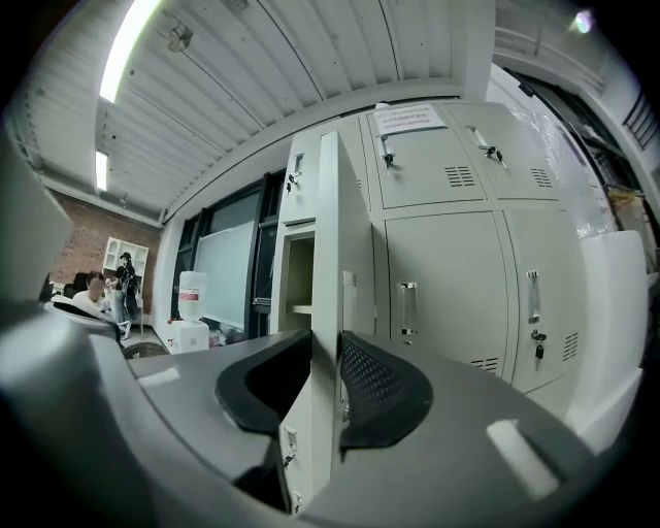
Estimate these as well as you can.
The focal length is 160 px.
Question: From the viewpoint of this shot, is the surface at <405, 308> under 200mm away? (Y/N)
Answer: N.

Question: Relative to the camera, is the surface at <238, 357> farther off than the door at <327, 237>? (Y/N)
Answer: N.

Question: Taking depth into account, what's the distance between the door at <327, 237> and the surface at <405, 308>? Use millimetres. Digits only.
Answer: 269

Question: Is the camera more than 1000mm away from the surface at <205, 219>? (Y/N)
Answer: Y.

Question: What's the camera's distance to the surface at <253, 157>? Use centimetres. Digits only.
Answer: 151.3

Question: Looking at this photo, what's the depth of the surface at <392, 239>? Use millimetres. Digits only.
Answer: 338

